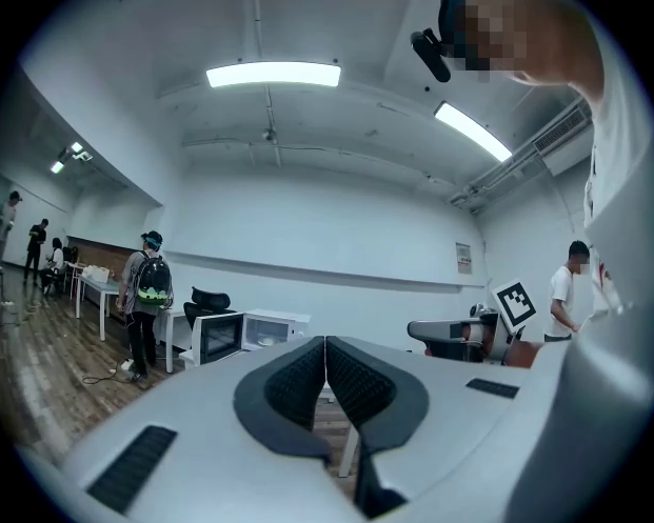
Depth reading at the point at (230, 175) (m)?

2.1 meters.

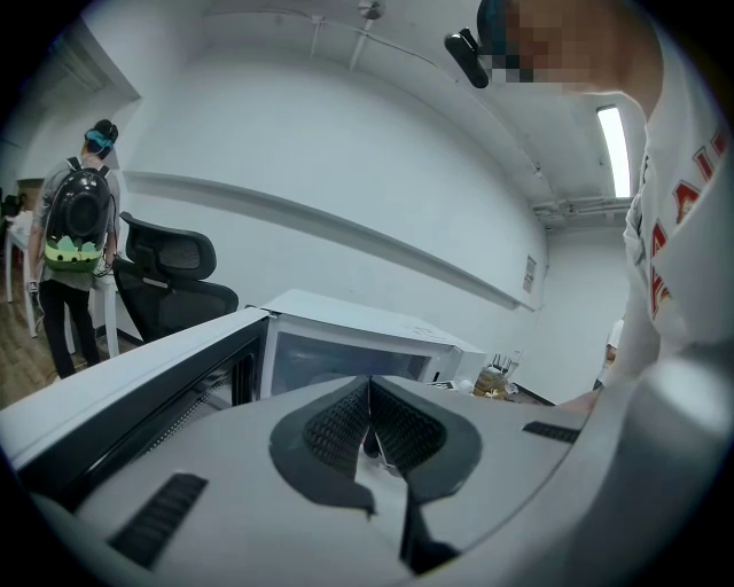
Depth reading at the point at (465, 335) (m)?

1.9 meters.

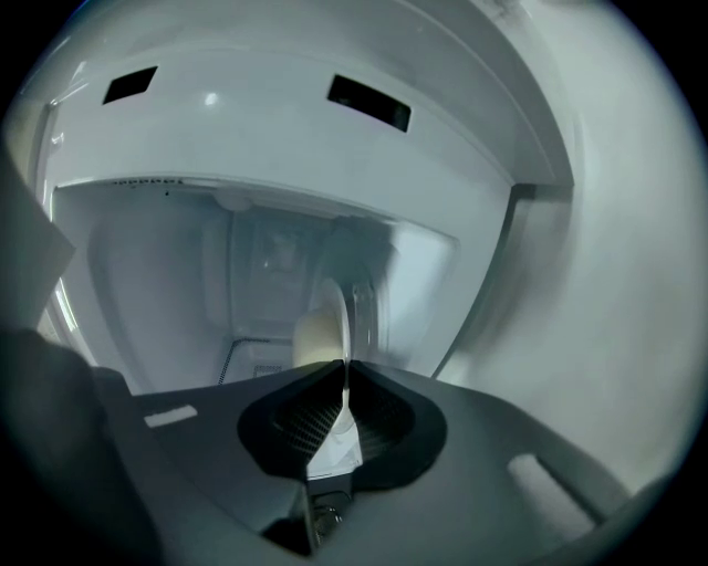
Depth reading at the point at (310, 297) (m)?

0.3 meters.

